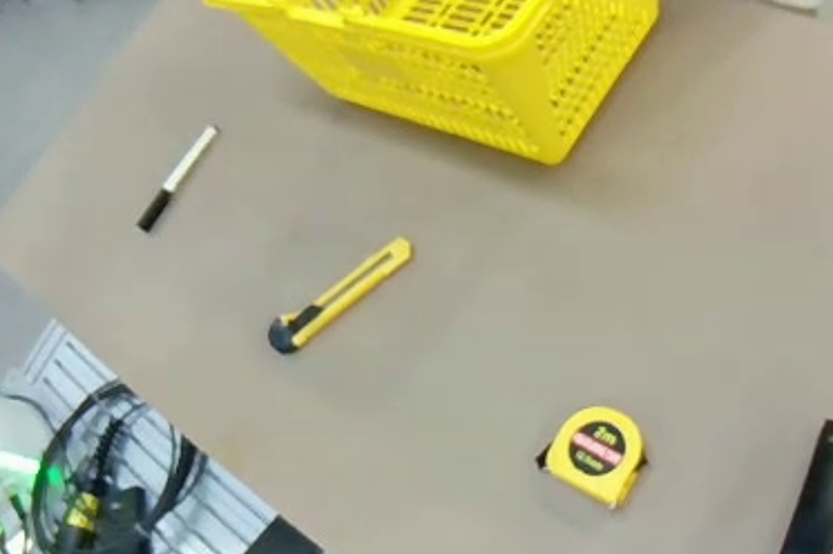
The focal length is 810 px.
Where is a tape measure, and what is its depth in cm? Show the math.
Pixel: (595, 454)
Endpoints: (561, 428), (636, 472)
Apparent span = sqrt((636 - 561)^2 + (472 - 428)^2) = 87 px
Actual span: about 6.0 cm
Distance from the camera = focal length * actual span / apparent span = 810 * 6.0 / 87 = 55.9 cm
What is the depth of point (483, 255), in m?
0.65
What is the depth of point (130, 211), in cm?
83.1
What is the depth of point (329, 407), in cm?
64.5
